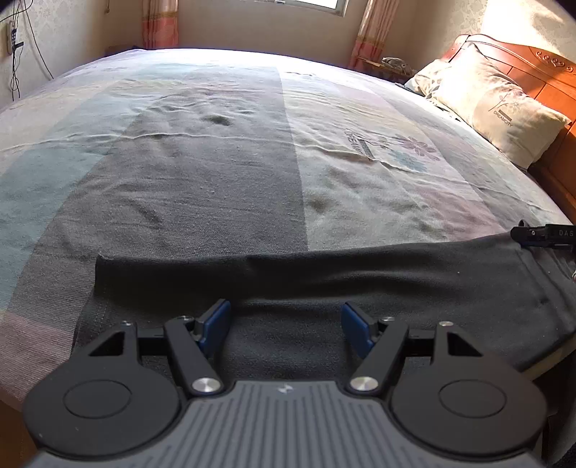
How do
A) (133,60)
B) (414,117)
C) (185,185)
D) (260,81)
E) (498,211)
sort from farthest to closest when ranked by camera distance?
(133,60) → (414,117) → (260,81) → (498,211) → (185,185)

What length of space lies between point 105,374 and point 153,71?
31.60 inches

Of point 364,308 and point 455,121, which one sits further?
point 455,121

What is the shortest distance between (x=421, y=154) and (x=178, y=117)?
1.428ft

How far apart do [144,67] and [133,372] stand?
0.886 meters

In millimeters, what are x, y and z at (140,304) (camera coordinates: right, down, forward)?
(-89, 38, 146)

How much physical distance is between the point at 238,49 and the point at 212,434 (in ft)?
8.659

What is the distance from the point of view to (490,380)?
5.0cm

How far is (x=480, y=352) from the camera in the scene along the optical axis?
2.54 inches

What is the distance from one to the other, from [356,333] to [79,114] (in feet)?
1.763

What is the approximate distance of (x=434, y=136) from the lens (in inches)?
22.39

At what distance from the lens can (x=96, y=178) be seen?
229 mm

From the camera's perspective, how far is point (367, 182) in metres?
0.308

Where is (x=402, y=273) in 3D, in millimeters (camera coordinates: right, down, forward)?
(94, 24, 199)

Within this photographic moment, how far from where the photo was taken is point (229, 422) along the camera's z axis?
4.8cm

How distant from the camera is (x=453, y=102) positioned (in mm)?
1003

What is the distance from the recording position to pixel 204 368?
68 mm

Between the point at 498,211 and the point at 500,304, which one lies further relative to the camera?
the point at 498,211

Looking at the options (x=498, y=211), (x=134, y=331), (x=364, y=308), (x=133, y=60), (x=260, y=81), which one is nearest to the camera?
(x=134, y=331)

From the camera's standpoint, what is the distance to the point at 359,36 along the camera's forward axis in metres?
1.830

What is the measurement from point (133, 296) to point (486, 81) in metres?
1.396

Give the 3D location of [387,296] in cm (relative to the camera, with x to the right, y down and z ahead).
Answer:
(7.6, 3.9, 18.6)

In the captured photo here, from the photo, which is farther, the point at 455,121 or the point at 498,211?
the point at 455,121
